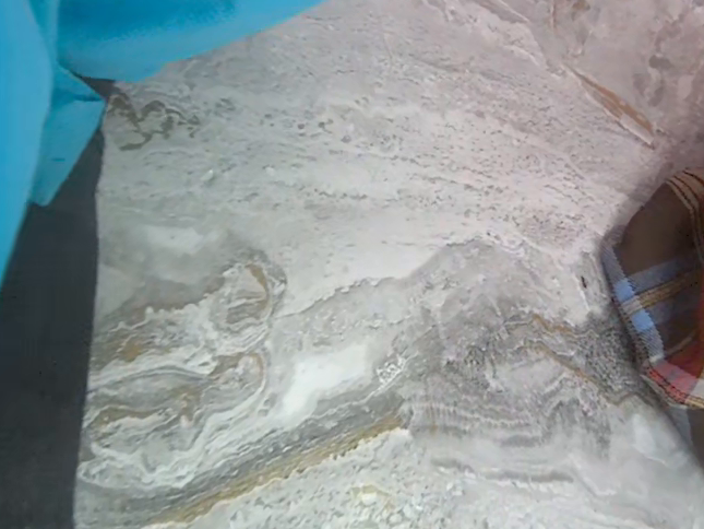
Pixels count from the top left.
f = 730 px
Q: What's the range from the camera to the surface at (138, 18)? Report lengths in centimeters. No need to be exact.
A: 20 centimeters
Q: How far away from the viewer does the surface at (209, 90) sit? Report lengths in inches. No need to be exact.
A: 10 inches
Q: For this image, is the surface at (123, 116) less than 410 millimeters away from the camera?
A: yes
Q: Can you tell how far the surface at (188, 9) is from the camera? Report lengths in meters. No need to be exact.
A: 0.20 meters
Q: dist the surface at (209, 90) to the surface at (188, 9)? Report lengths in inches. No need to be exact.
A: 3 inches
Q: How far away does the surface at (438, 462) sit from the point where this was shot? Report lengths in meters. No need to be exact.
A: 0.26 meters
